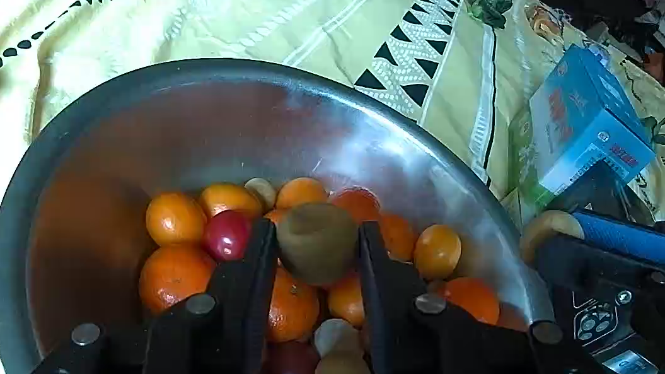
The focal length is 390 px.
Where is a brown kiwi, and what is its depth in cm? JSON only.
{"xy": [316, 241], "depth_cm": 10.9}
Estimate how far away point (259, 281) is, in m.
0.088
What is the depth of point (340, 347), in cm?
17.8
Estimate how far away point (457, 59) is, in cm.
54.7
